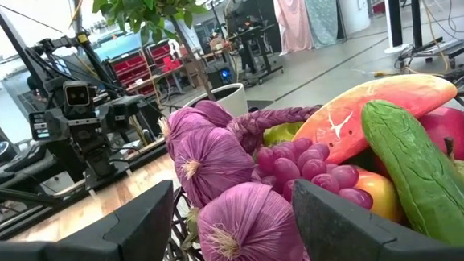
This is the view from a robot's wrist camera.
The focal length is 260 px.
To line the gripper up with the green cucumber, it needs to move 122 mm to the right.
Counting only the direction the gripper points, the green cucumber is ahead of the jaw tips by 53 mm.
